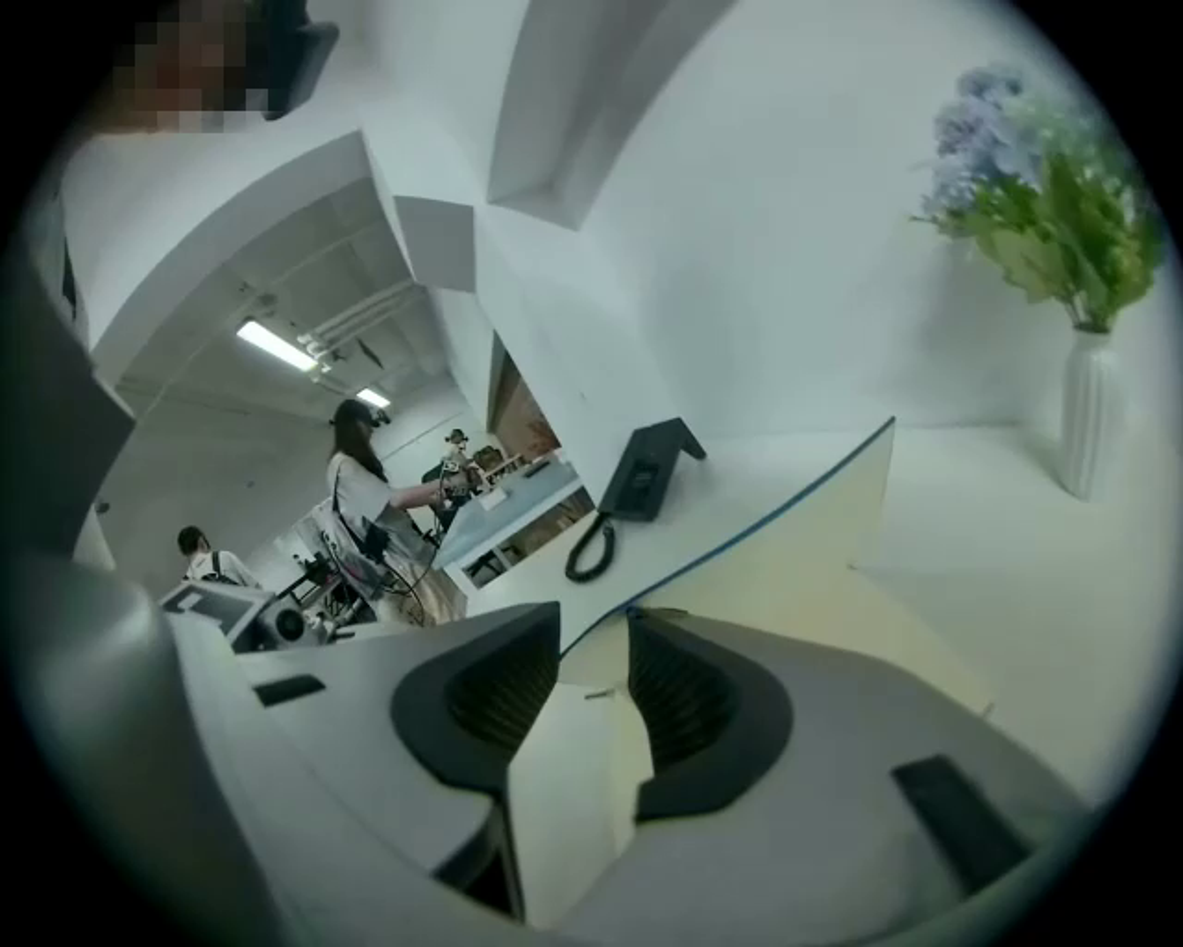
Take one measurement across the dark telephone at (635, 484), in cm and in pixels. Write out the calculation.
True span ≈ 30.7 cm
Opposite edges: (565, 568), (685, 425)
Span in the image = √((685 - 565)² + (568 - 425)²) = 187 px
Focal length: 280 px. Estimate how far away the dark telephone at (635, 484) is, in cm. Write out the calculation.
Distance from the camera = focal length × true span / span in the image = 280 × 30.7 / 187 = 46.0 cm
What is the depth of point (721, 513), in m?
0.342
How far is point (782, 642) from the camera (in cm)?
6.4
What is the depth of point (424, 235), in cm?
52.3
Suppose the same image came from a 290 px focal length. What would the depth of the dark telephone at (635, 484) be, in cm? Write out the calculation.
Distance from the camera = focal length × true span / span in the image = 290 × 30.7 / 187 = 47.6 cm
